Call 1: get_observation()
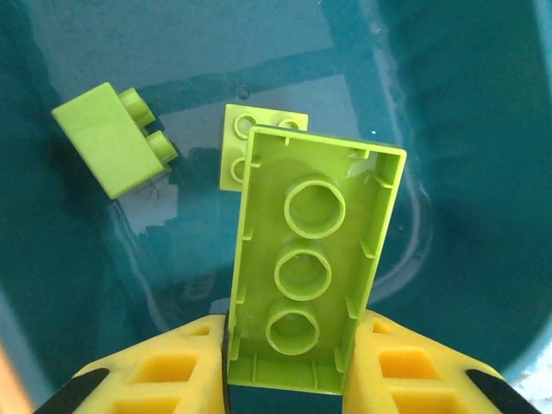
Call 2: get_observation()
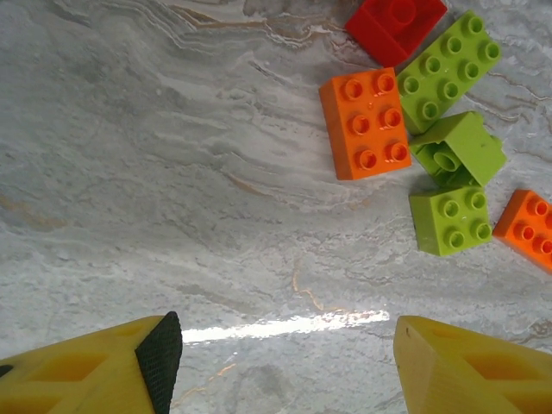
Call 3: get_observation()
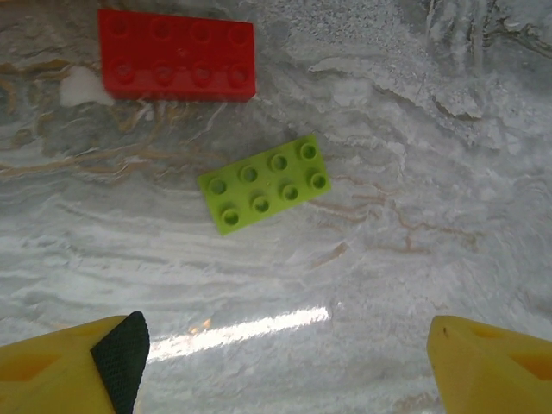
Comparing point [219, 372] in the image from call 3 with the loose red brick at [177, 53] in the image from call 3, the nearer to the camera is the loose red brick at [177, 53] in the image from call 3.
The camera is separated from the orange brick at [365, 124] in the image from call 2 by 15.5 cm.
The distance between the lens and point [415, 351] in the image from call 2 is 7.8 cm.
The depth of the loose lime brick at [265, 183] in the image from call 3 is 16.8 cm.
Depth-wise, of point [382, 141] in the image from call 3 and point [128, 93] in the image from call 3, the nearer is point [128, 93] in the image from call 3.
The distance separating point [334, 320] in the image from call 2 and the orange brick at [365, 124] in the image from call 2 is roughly 10.3 cm.
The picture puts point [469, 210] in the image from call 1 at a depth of 14.0 cm.
